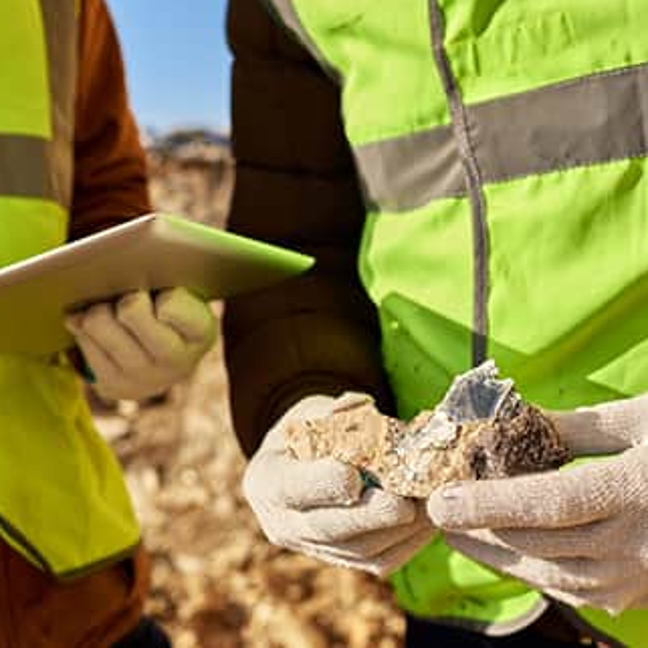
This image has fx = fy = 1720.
Prompt: For this image, is the camera closer to the point at (13, 208) or not, when compared with the white work glove @ (646, 499)?
Options: Yes | No
Response: No

Prompt: What's the camera depth reading for the point at (481, 41)?
Options: 1.032 metres | 0.579 metres
Response: 1.032 metres

Prompt: i need the depth for the rock sample @ (437, 437)
Options: 0.927 metres | 1.909 metres | 3.933 metres
Response: 0.927 metres

Prompt: Need depth of the point at (576, 81) from the camera.
Options: 1.005 metres | 0.248 metres | 0.499 metres | 2.023 metres
Response: 1.005 metres

